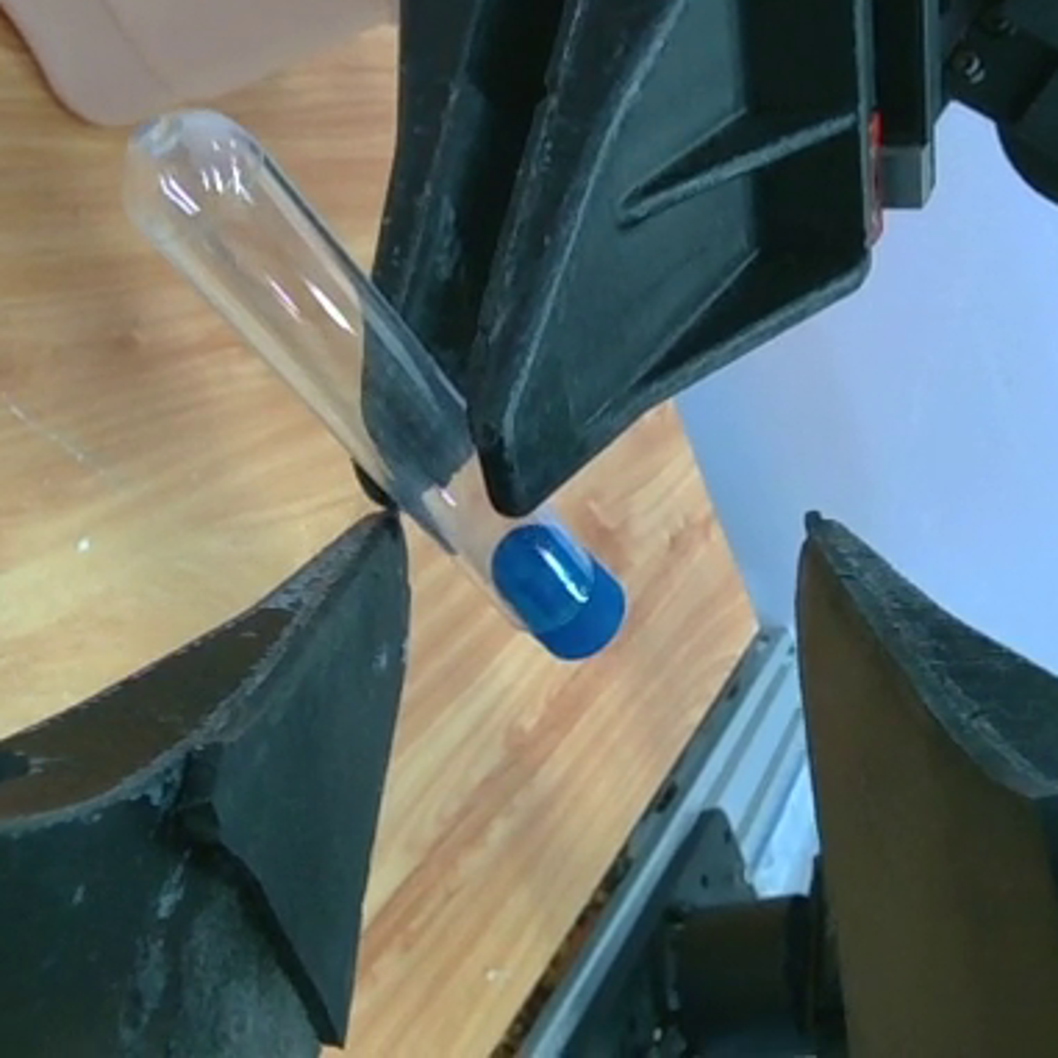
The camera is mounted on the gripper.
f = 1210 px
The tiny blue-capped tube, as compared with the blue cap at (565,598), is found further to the left in the image.
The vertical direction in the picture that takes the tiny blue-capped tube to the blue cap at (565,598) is down.
